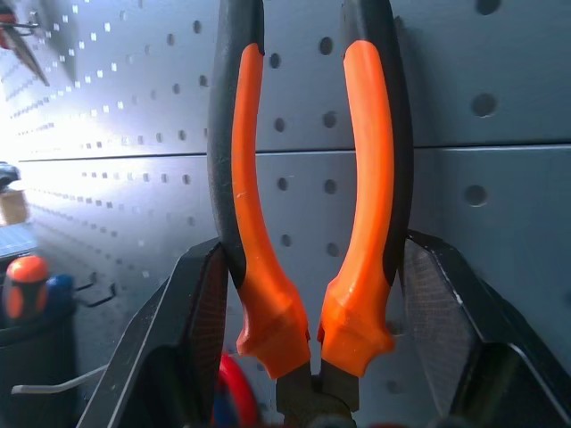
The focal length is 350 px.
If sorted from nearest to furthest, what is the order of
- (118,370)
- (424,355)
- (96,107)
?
(118,370), (424,355), (96,107)

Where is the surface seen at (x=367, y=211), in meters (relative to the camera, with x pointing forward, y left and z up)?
(0.083, -0.020, 0.000)

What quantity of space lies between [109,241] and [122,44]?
16.4 centimetres

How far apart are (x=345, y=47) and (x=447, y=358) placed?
0.074 meters

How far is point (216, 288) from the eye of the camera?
3.22 inches

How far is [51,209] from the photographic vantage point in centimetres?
43.6

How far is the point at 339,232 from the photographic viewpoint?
0.136 meters

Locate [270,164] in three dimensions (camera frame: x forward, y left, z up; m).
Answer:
(0.153, 0.004, 0.021)

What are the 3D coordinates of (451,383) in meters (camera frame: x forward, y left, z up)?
(0.067, -0.033, -0.033)

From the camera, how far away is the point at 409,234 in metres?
0.089

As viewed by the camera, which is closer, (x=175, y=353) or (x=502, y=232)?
(x=175, y=353)

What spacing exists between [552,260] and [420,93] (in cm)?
5.8

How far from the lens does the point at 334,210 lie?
5.36 inches

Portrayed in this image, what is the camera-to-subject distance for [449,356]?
68 mm

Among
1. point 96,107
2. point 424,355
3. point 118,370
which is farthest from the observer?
point 96,107

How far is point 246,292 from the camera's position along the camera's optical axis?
0.085m

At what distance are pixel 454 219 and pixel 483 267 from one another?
1.6 centimetres

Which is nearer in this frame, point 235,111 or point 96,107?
point 235,111

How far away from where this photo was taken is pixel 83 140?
0.304 meters

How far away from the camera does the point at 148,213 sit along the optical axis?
0.798 ft

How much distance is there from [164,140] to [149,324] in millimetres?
163

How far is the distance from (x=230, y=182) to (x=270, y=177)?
72 mm
